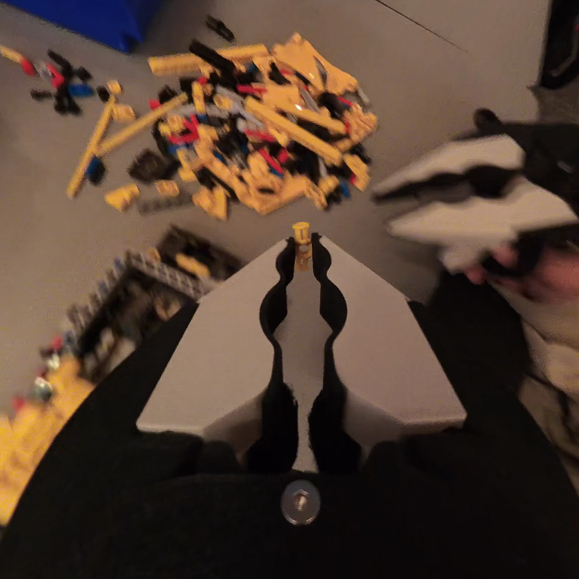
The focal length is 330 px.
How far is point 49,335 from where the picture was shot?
237mm

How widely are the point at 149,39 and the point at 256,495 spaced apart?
1.147 feet

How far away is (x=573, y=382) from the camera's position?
0.870 feet

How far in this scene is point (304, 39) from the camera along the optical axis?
1.010 ft

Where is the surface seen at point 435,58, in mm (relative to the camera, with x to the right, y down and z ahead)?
(161, -255, 341)

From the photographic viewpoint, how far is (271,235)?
0.911 ft

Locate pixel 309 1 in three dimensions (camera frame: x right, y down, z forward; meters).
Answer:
(0.021, -0.291, 0.315)

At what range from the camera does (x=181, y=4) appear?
0.937 feet

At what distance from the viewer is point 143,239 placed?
0.256m

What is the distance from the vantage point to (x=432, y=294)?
0.293 meters

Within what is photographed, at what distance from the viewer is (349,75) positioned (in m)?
0.304

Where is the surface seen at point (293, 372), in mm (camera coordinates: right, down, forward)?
(5, 64, 268)

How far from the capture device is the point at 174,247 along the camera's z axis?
9.59 inches
